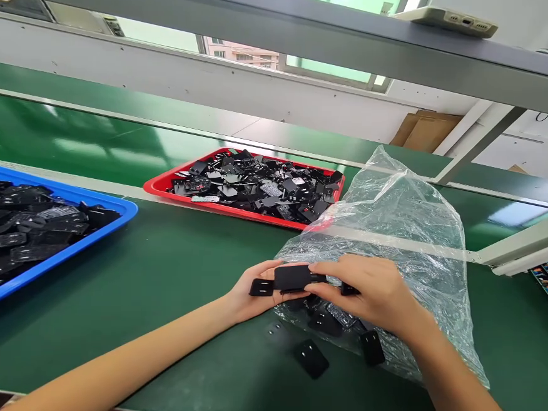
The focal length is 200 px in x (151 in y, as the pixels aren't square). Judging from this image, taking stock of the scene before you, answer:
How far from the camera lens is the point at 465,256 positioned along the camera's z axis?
0.41 m

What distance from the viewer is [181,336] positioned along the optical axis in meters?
0.30

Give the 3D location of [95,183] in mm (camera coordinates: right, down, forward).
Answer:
(-404, -71, 593)

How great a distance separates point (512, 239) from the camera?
0.36 metres

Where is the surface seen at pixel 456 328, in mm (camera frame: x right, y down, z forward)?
(278, 256, 265)

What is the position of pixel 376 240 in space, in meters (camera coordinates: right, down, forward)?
(0.239, 0.111, 0.443)

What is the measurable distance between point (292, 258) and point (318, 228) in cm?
11.0

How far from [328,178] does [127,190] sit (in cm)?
49.7

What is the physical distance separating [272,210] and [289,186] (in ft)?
0.33

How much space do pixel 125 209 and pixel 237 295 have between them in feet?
1.07

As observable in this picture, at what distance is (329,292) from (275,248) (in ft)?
0.98

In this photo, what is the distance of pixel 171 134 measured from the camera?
2907mm

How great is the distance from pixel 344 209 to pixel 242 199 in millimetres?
237

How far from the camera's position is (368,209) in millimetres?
416

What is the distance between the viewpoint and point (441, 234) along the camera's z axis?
0.47m

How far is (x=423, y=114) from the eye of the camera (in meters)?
1.63

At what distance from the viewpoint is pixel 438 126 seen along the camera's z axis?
147.1 centimetres

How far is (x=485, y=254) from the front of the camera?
406 millimetres
